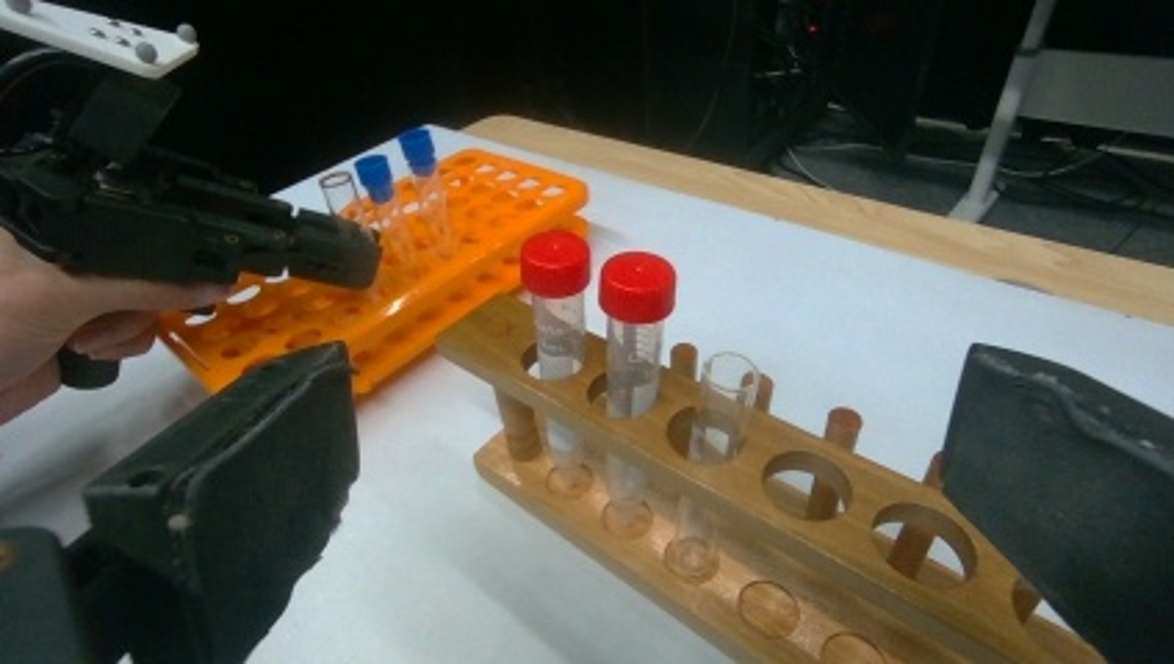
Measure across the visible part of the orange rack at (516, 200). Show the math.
True span ≈ 24.0 cm
Edge pixels: (205, 387), (571, 178)
Apparent span = sqrt((571 - 205)^2 + (387 - 178)^2) = 421 px
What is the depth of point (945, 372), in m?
0.299
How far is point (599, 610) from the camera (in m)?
0.224
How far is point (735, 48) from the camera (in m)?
1.456
